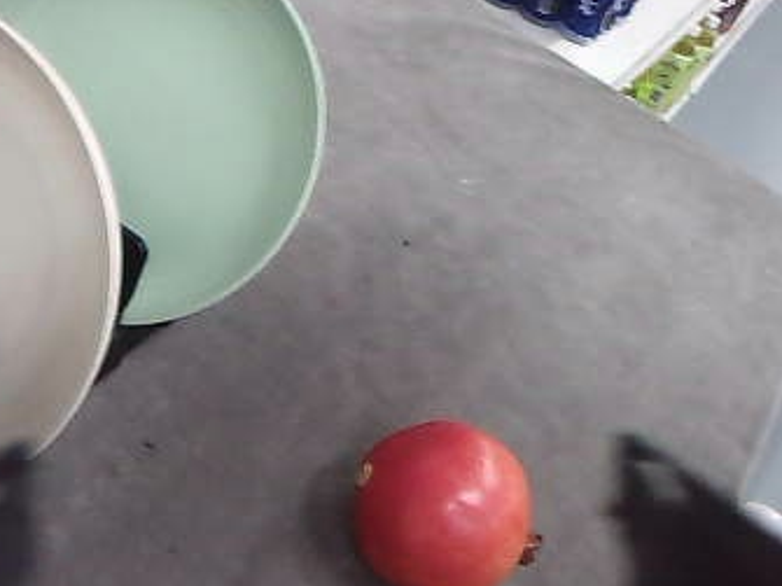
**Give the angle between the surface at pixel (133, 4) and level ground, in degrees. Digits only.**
64

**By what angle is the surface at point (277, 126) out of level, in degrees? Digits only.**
74

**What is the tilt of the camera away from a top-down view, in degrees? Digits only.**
51

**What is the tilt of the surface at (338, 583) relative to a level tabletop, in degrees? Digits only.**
0

